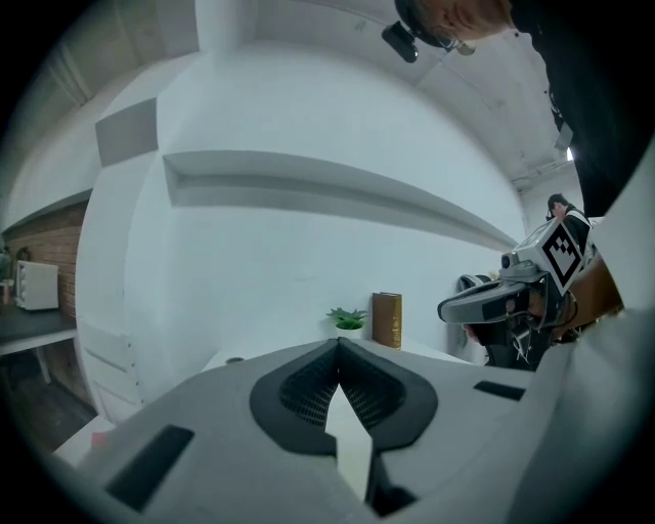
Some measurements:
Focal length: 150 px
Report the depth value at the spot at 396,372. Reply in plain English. The distance from the camera to the spot at 396,372 is 6.1 centimeters.
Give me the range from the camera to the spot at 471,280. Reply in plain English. The spot at 471,280 has a depth from the camera of 83.0 centimeters.
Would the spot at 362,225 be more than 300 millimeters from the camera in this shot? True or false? true
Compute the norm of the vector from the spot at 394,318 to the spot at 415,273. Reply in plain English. Between the spot at 394,318 and the spot at 415,273, the distance is 36.4 centimeters.
